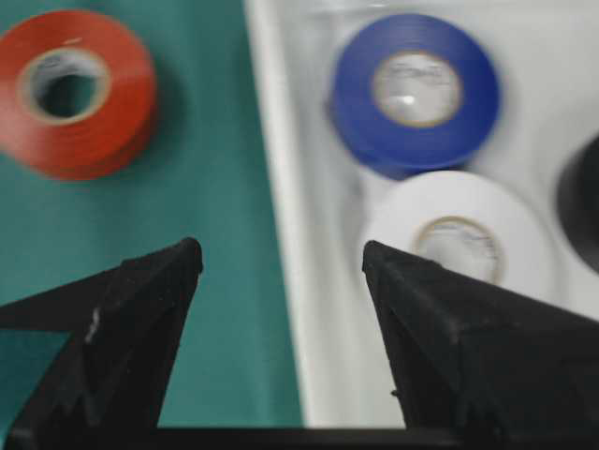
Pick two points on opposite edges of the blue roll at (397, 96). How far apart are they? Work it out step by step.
True size: about 7.5 cm
Endpoints: (330, 111), (495, 75)
Size in pixels = sqrt((495 - 330)^2 + (111 - 75)^2) = 169 px
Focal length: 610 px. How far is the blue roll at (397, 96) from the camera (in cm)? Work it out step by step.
Depth = focal length * true size / size in pixels = 610 * 7.5 / 169 = 27.1 cm
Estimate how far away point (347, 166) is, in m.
0.27
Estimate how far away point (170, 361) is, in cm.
13.2
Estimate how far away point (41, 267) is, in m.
0.26
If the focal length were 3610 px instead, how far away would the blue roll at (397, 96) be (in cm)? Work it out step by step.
Depth = focal length * true size / size in pixels = 3610 * 7.5 / 169 = 160.2 cm
